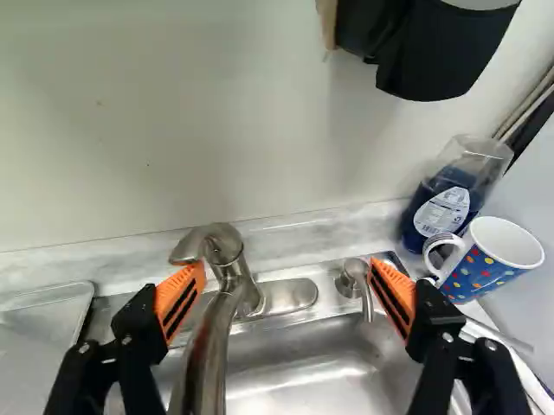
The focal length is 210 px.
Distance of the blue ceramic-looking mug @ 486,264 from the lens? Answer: 271 millimeters
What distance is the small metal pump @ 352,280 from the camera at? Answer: 348 millimeters
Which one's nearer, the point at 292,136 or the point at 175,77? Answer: the point at 175,77
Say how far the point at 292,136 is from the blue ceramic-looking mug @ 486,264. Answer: 312 millimeters
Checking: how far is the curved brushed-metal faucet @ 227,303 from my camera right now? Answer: 201 millimeters
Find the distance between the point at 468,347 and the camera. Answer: 102 millimeters
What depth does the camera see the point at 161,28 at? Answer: 178 millimeters
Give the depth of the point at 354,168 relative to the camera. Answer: 335 millimeters
